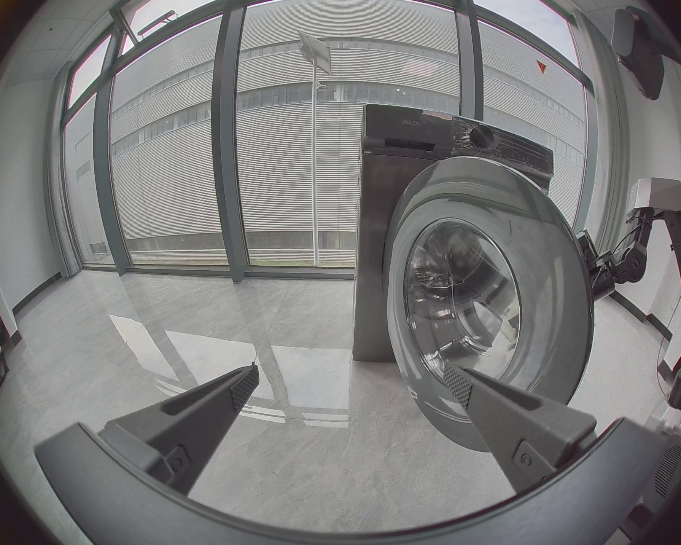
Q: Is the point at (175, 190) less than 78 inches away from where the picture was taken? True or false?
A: true
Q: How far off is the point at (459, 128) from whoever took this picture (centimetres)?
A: The point at (459, 128) sits about 35.6 centimetres away.
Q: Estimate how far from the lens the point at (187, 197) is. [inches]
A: Around 46.0 inches.
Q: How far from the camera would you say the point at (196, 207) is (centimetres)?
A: 120.1 centimetres.
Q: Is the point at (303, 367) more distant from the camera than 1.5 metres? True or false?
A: false
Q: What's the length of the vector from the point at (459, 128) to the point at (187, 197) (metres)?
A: Roughly 1.624 metres.
